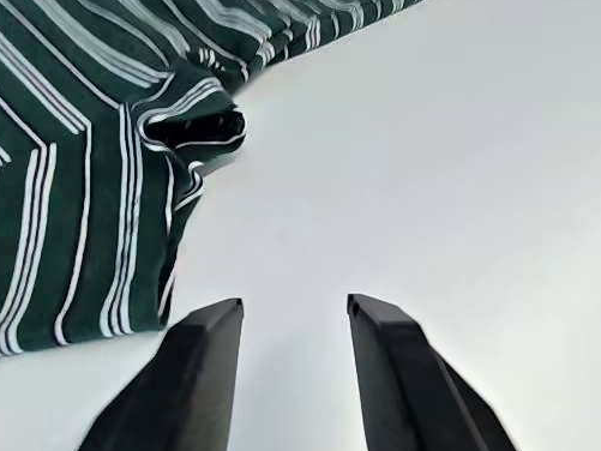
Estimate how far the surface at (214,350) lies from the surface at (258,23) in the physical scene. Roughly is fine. About 22 centimetres.
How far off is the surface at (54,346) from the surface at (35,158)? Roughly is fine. About 9 centimetres.
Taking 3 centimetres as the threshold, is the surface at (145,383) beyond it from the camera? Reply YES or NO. YES.
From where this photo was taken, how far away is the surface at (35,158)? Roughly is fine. About 17 centimetres.
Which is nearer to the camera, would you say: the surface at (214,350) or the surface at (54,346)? The surface at (214,350).
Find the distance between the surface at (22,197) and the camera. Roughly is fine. About 16 centimetres.
